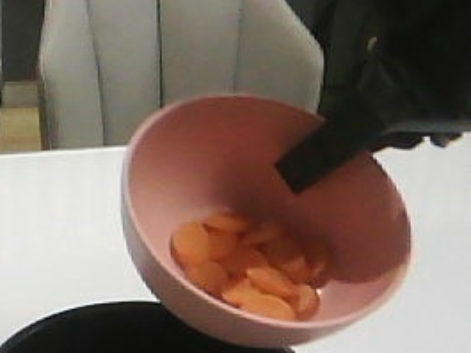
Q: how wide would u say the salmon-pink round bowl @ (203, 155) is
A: Side to side, the width of the salmon-pink round bowl @ (203, 155) is about 12.9 cm.
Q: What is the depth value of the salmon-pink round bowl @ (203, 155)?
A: The photo places the salmon-pink round bowl @ (203, 155) at a depth of 43.0 cm.
